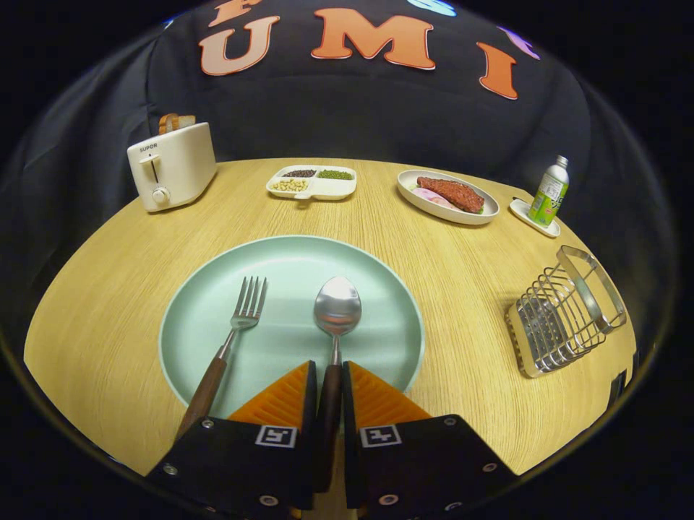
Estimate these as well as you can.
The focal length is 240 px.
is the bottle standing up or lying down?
the bottle is standing upright.

What is the distance between the camera and the spot at (187,386)? Use m. No need to be exact. Return JSON.
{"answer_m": 0.11}

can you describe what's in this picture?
a gripper is over a round wooden table set with a big plate, cutlery, a toaster, some dishes of food, a bottle and a wire rack, with letters on a dark cloth behind.

Tell me the distance from the camera to the pale green plate @ (367,274). Use m. No need to be exact. Return JSON.
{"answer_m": 0.22}

Estimate how far the fork @ (237,325) lies from the spoon @ (337,309) in the physical scene. Use m. No need to be exact. Return JSON.
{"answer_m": 0.08}

am i right that the cream toaster @ (172,170) is further from camera than the fork @ (237,325)
Return JSON.
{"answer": true}

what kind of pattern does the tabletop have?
it has a light wood grain pattern.

